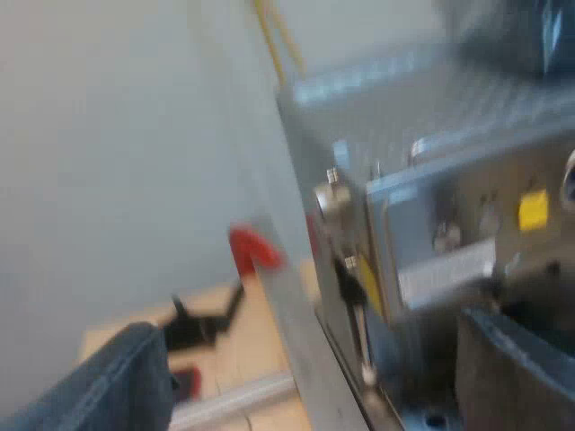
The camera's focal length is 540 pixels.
What's the depth of the espresso machine @ (449, 180) in this frame? (in cm) Format: JSON Answer: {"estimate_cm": 32.6}
Check which of point (479, 321) and point (97, 177) is farther from the camera. Format: JSON Answer: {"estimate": "point (97, 177)"}
How far is point (193, 207) from where the picture was taken? (in cm) Format: JSON Answer: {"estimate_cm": 86.3}
Which object, point (481, 284) or point (281, 200), has more distance to the camera? Format: JSON Answer: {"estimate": "point (281, 200)"}
How far is point (176, 275) from me, looking through this camera? (in cm) Format: JSON Answer: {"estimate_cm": 89.9}
Under 100 cm from the camera, point (13, 224)? Format: JSON Answer: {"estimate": true}
Please compute the straight-line distance between point (97, 177) and the espresso machine @ (449, 180). (in cm) Format: JSON Answer: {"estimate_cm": 61.6}
